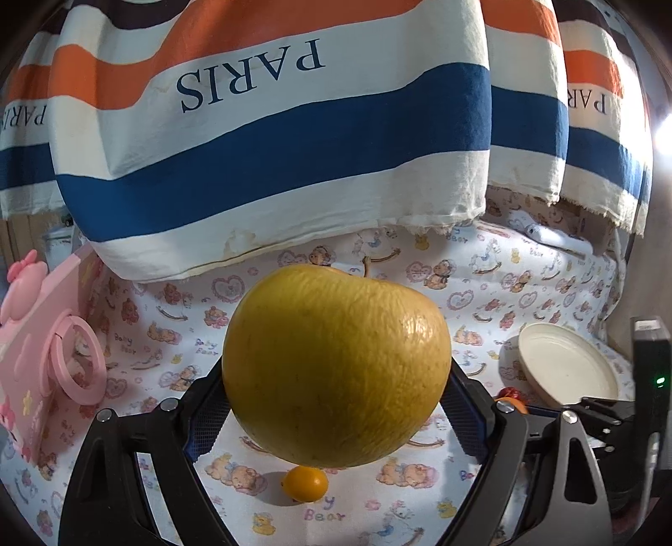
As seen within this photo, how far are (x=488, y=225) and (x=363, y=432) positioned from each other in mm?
326

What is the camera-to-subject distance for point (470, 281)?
27.2 cm

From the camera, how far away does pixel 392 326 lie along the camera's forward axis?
7.0 cm

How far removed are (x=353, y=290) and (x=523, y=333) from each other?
13.36 inches

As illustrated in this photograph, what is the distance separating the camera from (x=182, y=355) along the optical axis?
0.838 feet

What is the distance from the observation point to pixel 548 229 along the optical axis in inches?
10.41

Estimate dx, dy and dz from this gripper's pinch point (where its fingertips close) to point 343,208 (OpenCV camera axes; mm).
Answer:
(7, -89, 62)

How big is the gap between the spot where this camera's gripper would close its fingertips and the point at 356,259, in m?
0.140

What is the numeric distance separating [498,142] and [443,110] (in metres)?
0.109

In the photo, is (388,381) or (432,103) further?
(432,103)

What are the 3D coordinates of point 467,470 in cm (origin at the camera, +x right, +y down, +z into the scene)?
(11.1, 15.8, 15.0)

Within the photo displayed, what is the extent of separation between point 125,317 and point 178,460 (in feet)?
1.025

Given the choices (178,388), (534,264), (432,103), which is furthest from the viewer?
(534,264)

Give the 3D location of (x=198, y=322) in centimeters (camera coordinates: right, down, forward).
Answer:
(-15.7, 4.9, 26.8)

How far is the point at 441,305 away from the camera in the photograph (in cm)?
28.8

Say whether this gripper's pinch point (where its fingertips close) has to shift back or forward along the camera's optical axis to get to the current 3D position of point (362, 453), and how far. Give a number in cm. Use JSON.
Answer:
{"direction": "back", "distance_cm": 6.1}

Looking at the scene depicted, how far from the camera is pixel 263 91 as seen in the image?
156mm

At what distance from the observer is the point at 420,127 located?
5.60 inches

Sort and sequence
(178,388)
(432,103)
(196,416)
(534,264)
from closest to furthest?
(196,416), (432,103), (178,388), (534,264)

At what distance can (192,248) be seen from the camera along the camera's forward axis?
0.602ft

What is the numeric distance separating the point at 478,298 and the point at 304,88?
0.294 metres

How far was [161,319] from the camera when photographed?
0.842 ft

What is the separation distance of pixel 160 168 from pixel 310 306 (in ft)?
0.643

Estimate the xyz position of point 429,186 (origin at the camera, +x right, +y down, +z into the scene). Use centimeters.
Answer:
(6.1, -5.9, 14.8)

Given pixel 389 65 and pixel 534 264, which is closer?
pixel 389 65

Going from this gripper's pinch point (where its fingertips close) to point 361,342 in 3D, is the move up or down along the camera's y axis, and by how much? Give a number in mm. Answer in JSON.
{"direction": "up", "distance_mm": 18}

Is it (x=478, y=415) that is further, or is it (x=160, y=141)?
(x=160, y=141)
